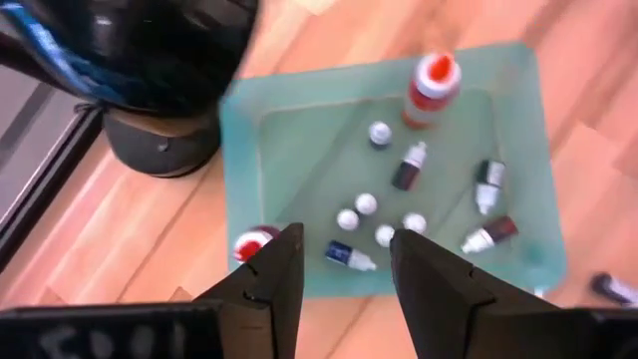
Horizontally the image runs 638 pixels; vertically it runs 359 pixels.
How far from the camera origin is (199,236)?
339 mm

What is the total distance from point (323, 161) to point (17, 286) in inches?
15.03

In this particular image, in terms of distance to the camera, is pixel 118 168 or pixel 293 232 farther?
pixel 118 168

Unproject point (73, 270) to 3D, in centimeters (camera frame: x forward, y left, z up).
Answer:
(35.9, 27.9, -9.9)

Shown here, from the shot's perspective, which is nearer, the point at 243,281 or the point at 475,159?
the point at 243,281

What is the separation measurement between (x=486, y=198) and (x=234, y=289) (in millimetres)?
277

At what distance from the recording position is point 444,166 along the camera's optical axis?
30.9 centimetres

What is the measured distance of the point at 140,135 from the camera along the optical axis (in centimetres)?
32.6

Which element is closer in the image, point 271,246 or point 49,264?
point 271,246

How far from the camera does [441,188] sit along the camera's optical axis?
30.7 cm

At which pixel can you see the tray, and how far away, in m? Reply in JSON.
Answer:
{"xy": [249, 150], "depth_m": 0.338}

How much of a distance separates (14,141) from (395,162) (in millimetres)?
442

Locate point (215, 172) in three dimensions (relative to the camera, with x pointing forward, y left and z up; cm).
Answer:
(34.2, 11.2, 1.2)

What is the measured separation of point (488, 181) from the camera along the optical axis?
0.929 ft

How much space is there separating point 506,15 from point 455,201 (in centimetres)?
19.0

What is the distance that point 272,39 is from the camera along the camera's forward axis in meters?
0.346

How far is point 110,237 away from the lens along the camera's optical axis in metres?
0.355

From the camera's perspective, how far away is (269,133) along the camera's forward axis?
0.336 m
